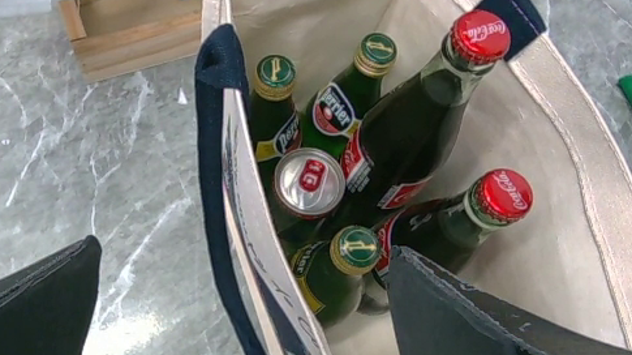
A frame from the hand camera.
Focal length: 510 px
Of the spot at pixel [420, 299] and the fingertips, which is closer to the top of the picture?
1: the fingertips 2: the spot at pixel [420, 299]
1
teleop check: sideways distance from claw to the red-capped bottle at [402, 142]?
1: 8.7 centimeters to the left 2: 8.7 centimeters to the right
2
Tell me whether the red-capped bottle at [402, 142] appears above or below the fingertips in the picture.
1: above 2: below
1
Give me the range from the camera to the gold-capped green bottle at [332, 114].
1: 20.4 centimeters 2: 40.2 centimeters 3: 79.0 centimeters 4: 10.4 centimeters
2
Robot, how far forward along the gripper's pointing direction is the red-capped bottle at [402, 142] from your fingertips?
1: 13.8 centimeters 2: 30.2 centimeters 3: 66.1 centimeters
1
